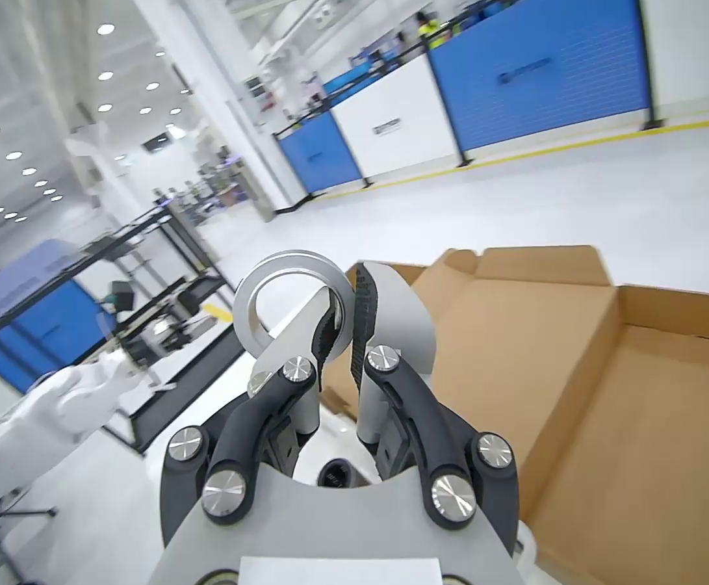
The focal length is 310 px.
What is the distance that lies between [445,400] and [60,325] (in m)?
1.419

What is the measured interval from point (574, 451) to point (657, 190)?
1.914m

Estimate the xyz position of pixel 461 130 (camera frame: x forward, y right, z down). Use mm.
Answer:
(2850, 971, -1491)

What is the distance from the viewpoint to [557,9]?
1.863 metres

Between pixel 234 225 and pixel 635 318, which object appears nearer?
pixel 635 318

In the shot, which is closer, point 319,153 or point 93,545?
point 93,545

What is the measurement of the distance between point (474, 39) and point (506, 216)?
148.5 cm

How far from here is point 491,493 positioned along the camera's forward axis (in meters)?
0.064

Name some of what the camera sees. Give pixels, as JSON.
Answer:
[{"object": "metal ring", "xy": [291, 265]}]

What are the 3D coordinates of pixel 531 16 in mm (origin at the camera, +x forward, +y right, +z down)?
(1972, 1207, -1885)

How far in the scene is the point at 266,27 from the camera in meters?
4.812

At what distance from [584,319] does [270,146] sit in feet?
14.897

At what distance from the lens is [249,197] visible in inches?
185.31

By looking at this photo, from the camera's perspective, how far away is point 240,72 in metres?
3.631

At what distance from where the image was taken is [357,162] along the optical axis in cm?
393.2

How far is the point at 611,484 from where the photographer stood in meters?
0.290

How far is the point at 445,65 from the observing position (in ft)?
8.313

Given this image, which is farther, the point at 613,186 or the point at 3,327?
the point at 613,186
